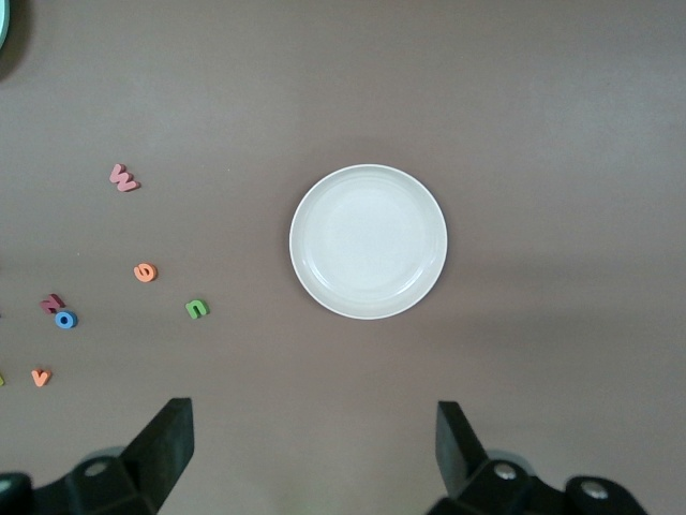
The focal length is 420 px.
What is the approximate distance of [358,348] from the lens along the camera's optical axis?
578mm

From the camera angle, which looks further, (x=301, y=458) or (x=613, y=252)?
(x=301, y=458)

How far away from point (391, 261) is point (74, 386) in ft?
1.633

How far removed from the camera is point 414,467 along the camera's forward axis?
2.014 ft

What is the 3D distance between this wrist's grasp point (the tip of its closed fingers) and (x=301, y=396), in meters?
0.456

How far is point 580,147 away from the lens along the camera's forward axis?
51.4 cm

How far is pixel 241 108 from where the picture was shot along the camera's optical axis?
1.695ft

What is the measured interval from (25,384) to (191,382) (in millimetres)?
249

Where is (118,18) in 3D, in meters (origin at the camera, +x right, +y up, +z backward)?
(-0.277, 0.293, -0.500)

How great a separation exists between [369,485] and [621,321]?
430 mm

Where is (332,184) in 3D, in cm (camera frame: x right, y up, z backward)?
(-1.6, 9.4, -51.8)

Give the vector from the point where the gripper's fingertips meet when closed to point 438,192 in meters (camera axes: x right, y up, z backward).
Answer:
(0.130, 0.145, -0.367)

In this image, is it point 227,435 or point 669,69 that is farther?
point 227,435

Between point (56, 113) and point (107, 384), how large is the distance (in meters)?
0.378

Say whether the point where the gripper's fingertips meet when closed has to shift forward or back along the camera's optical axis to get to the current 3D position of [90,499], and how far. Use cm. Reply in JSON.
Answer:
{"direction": "back", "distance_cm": 6.8}

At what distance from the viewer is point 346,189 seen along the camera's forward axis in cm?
52.8

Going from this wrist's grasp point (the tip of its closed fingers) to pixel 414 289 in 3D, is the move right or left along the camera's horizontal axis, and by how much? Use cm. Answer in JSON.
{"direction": "right", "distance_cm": 10.0}

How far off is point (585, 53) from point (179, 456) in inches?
23.01

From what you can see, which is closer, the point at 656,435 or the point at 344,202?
the point at 344,202

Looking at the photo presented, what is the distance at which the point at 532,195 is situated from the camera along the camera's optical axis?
20.80 inches

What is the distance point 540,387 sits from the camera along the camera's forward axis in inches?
22.86

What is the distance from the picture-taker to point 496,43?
0.493 m

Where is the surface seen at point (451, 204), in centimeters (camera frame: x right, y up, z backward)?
(13.6, 7.0, -53.3)

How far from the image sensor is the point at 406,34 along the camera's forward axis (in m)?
0.494

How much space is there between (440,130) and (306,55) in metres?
0.188
